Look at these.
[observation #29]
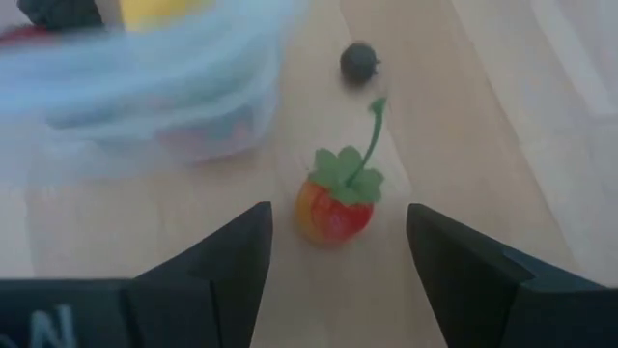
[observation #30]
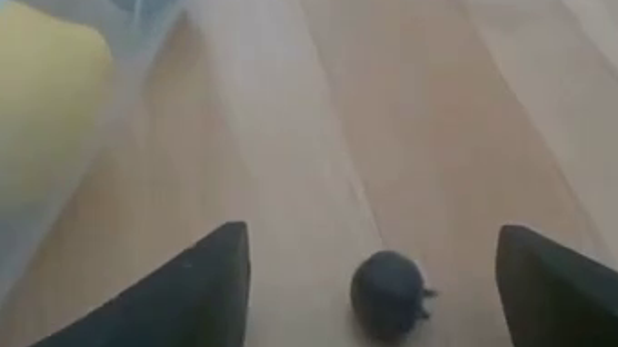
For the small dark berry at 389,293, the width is 16 mm.
